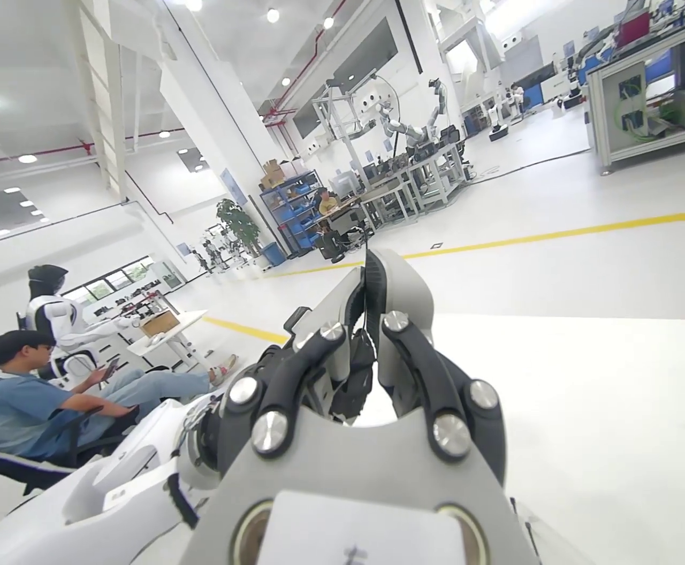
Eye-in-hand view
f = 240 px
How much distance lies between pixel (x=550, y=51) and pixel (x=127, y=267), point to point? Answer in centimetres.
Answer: 1027.2 cm.
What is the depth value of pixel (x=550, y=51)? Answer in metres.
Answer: 4.731 m.
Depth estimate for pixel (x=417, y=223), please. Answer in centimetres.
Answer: 377.6 cm.
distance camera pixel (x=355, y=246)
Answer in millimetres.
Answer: 4185 mm.
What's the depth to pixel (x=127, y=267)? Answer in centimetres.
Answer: 563.0 cm.
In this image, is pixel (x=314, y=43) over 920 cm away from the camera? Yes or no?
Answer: No.
